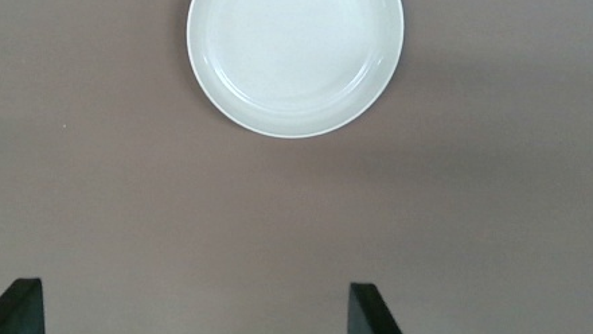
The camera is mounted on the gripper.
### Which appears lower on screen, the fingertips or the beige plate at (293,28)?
the fingertips

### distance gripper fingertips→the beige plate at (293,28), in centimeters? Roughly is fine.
36

